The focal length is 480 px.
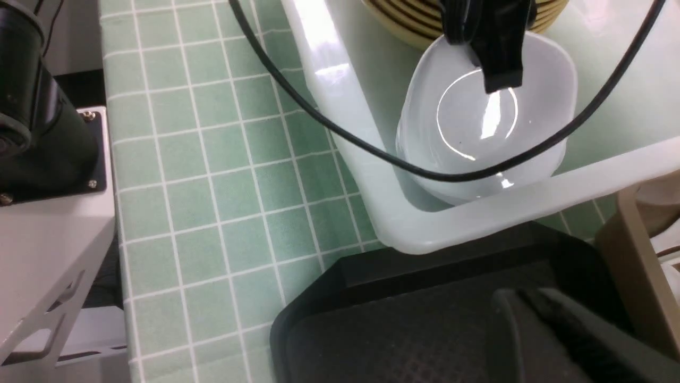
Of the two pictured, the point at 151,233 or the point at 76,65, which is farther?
the point at 76,65

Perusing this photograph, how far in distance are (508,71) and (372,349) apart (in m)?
0.24

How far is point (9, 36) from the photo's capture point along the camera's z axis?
322mm

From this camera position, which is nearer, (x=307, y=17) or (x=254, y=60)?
(x=307, y=17)

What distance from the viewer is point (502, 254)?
0.42 metres

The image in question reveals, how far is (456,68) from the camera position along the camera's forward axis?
1.335 feet

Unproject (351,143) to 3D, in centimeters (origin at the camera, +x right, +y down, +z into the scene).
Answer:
(0.1, -3.6, 30.7)

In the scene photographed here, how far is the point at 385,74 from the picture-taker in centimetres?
49.3

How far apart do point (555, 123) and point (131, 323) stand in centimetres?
37.9

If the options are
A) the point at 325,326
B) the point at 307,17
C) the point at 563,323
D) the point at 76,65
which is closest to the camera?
the point at 563,323

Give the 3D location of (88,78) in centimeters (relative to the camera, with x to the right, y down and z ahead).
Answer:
(-68.4, -31.7, 126.8)

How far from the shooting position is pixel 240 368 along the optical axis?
0.39 meters

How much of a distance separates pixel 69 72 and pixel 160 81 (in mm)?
1011

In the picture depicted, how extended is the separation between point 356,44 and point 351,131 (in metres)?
0.23

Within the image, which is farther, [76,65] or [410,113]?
[76,65]

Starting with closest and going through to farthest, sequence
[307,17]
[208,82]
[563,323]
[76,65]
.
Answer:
[563,323] → [307,17] → [208,82] → [76,65]

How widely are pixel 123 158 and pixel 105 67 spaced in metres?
0.10

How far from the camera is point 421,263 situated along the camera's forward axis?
0.40 m

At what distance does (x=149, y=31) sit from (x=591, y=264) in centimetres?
48.1

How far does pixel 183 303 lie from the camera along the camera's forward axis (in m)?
0.40

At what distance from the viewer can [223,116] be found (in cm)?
46.4

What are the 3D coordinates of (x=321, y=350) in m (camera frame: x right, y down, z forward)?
(-0.024, 0.122, 0.393)

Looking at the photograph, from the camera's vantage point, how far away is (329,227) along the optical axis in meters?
0.43
